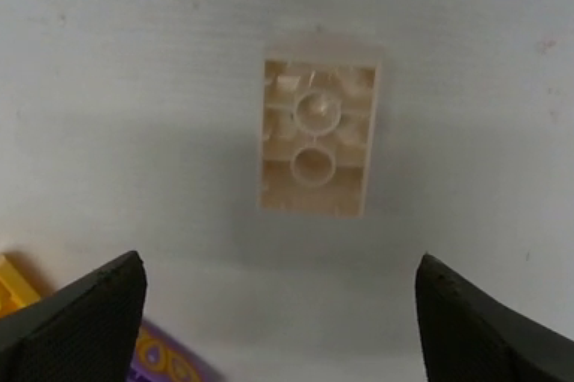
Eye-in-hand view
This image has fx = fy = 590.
Q1. With the gripper heading straight on, would it miss the small tan plastic brick near 313,141 by more than 3 centimetres? True or false?
A1. false

Q2. Does forward motion of 7 centimetres put the gripper's fingertips on the near side of the point level with the small tan plastic brick near 313,141? True or false?
A2. false

